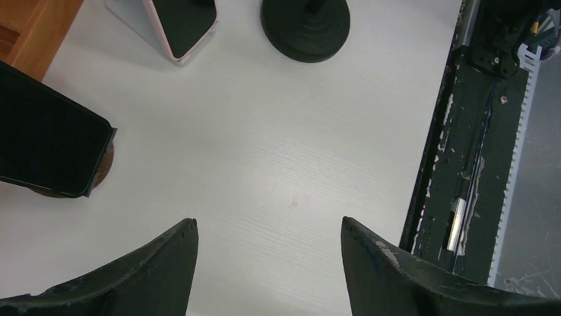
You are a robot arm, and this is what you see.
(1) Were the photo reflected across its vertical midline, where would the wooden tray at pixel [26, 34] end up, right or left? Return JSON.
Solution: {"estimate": "right"}
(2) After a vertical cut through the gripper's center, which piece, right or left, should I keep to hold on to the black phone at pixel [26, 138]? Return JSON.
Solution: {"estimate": "left"}
